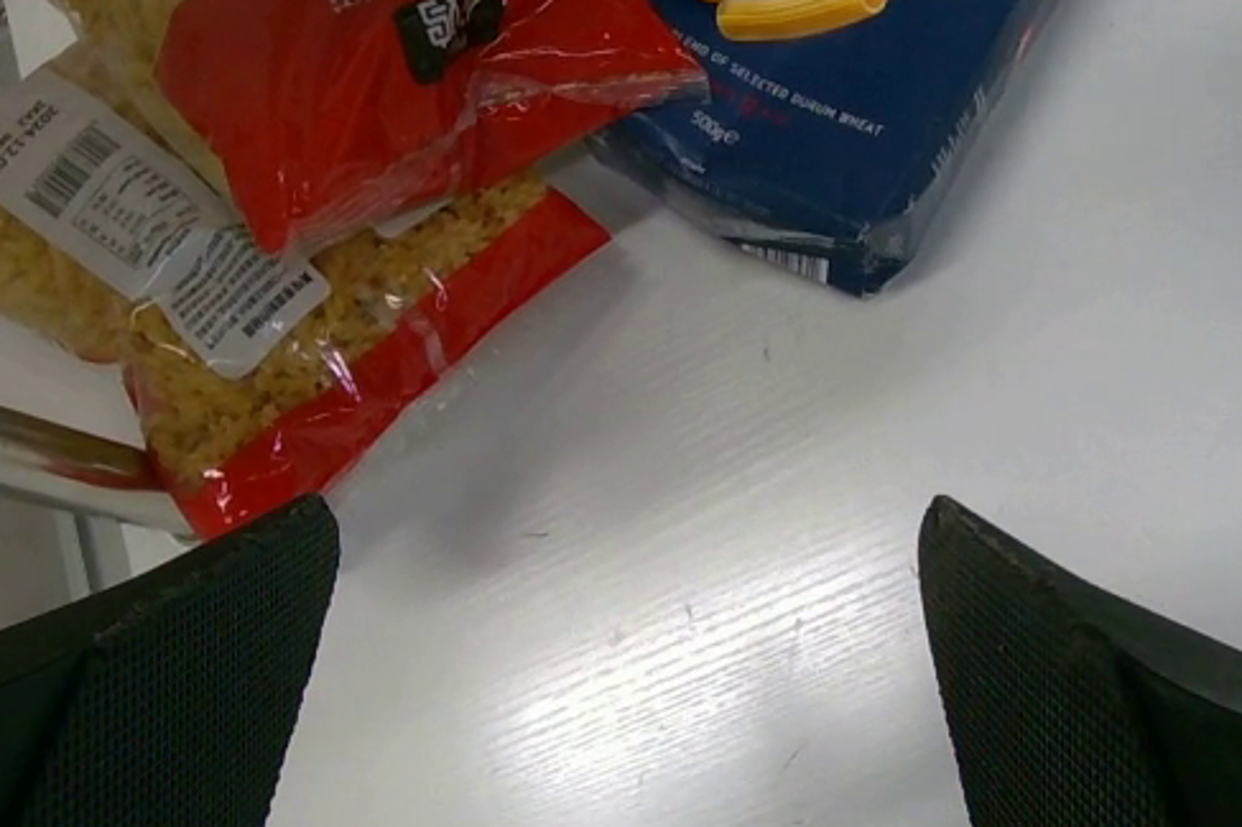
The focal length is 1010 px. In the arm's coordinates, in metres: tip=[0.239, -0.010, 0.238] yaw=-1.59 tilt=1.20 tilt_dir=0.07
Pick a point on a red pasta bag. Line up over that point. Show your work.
Red pasta bag: pixel (330, 59)
Going straight down, the gripper lands at: (790, 633)
Gap right in the image: about -0.111 m
Gap up in the image: about 0.151 m
Image right, in the arm's axes = (cos(yaw), sin(yaw)) = (cos(-1.59), sin(-1.59)) = (-0.019, -1.000)
Image up, in the arm's axes = (-sin(yaw), cos(yaw)) = (1.000, -0.019)
Move = gap right * image right + gap up * image up = -0.111 * (-0.019, -1.000) + 0.151 * (1.000, -0.019) = (0.153, 0.108) m
New position = tip + move = (0.239, -0.010) + (0.153, 0.108) = (0.392, 0.098) m
Length of the move = sqrt(0.153^2 + 0.108^2) = 0.187 m
Already lined up (within 0.02 m)? 0.187 >= 0.02, so no
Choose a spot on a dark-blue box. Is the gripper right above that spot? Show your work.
Dark-blue box: pixel (893, 11)
Going straight down, the gripper lands at: (790, 633)
Gap right in the image: about 0.050 m
Gap up in the image: about 0.205 m
Image right, in the arm's axes = (cos(yaw), sin(yaw)) = (cos(-1.59), sin(-1.59)) = (-0.019, -1.000)
Image up, in the arm's axes = (-sin(yaw), cos(yaw)) = (1.000, -0.019)
Move = gap right * image right + gap up * image up = 0.050 * (-0.019, -1.000) + 0.205 * (1.000, -0.019) = (0.204, -0.054) m
New position = tip + move = (0.239, -0.010) + (0.204, -0.054) = (0.443, -0.064) m
Length of the move = sqrt(0.204^2 + (-0.054)^2) = 0.211 m
Lined up (within 0.02 m)? 0.211 >= 0.02, so no
